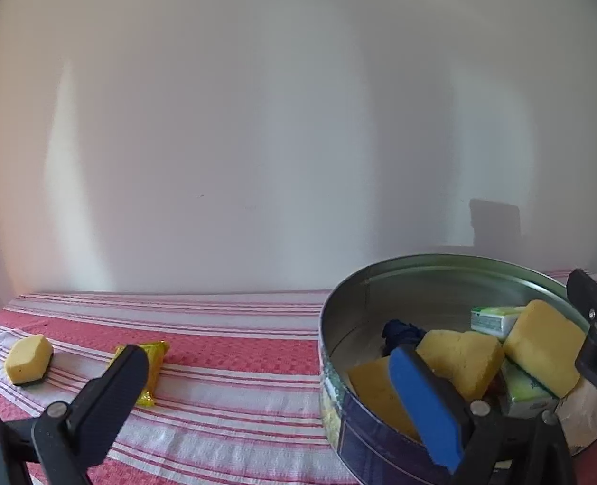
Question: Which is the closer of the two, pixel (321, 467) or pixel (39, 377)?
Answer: pixel (321, 467)

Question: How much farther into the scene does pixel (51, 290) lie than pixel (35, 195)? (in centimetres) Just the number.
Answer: 6.0

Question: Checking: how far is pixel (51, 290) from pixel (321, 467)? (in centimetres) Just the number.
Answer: 57.3

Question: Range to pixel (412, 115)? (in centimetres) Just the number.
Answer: 30.6

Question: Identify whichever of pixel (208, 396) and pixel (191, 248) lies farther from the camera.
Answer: pixel (191, 248)

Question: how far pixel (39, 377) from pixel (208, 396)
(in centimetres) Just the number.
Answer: 19.4

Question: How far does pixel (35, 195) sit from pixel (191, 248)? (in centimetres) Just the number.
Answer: 33.3

